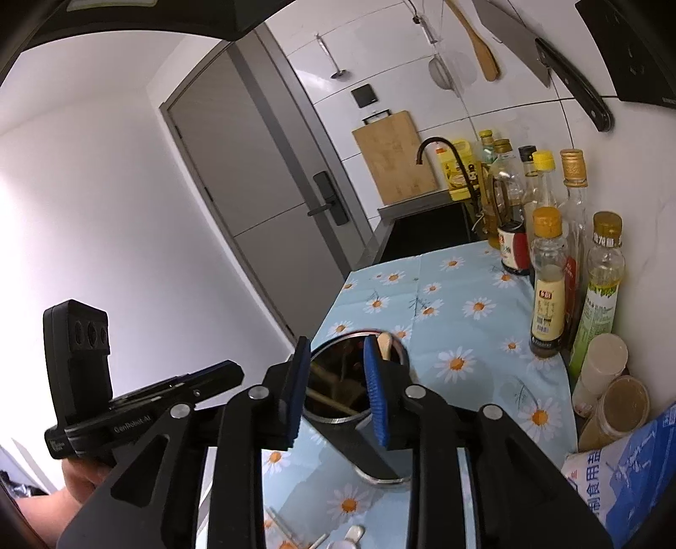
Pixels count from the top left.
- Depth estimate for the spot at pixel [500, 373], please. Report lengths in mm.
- ~283 mm
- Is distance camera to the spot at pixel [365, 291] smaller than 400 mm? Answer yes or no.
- no
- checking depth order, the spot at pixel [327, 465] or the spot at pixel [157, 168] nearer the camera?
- the spot at pixel [327, 465]
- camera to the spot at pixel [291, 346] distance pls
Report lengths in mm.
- ~1952 mm
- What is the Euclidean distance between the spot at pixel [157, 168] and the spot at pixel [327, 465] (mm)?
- ~1718 mm
